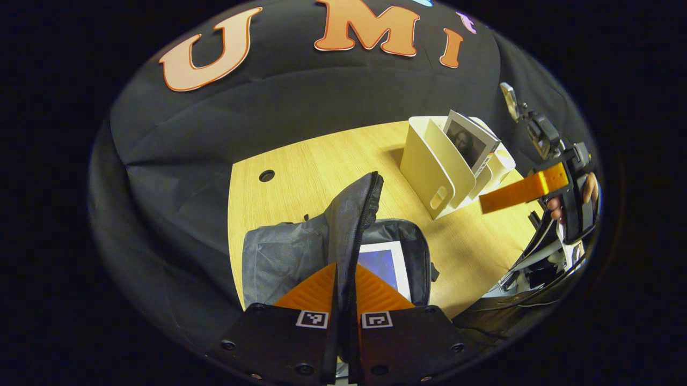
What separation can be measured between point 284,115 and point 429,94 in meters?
0.63

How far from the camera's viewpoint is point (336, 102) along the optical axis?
20.71 inches

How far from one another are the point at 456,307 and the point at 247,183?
763 mm

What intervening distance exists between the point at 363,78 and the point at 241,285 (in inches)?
31.24

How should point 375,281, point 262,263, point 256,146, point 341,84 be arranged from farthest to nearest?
point 256,146 → point 341,84 → point 262,263 → point 375,281

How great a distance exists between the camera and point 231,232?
16.23 inches

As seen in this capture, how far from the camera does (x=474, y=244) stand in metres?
0.37

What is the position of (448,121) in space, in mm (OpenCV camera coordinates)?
(308, -245, 383)

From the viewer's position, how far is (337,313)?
0.236ft

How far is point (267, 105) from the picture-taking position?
44.1 centimetres

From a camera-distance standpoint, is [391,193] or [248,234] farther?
[391,193]

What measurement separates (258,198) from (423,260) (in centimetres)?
48.6

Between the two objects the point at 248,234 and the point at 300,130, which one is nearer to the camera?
the point at 248,234

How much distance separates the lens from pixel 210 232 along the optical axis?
68.1cm

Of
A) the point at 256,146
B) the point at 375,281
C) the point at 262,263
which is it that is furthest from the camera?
the point at 256,146

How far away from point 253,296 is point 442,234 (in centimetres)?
50.0

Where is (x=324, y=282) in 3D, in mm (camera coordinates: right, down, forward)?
(-12, 68, 105)

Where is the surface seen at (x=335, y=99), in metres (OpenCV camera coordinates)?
(-0.025, -0.384, 0.514)

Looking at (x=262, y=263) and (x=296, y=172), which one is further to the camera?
(x=296, y=172)

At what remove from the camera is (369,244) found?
1.232 ft

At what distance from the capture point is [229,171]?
0.61 m

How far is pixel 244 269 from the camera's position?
32.0 cm

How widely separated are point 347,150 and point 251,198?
38.0cm
